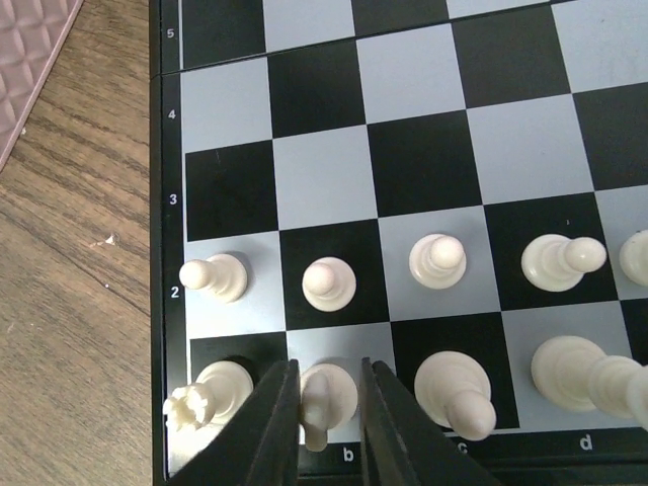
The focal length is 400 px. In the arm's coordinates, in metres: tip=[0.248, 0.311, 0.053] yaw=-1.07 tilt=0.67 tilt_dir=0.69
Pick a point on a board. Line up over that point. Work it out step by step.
Board: at (347, 131)
Going straight down, the gripper lands at: (328, 385)
Gap right in the picture ≈ 0.004 m
Gap up in the picture ≈ 0.075 m
Picture right, in the arm's axes = (cos(yaw), sin(yaw)) = (cos(-1.07), sin(-1.07)) = (0.480, -0.877)
Picture up, in the arm's axes = (-sin(yaw), cos(yaw)) = (0.877, 0.480)
Move = gap right × picture right + gap up × picture up = 0.004 × (0.480, -0.877) + 0.075 × (0.877, 0.480) = (0.068, 0.032) m
Target = tip + move = (0.248, 0.311) + (0.068, 0.032) = (0.316, 0.343) m
Distance to move = √(0.068² + 0.032²) = 0.075 m
Lined up to begin with (within 0.02 m)? 0.075 ≥ 0.02, so no
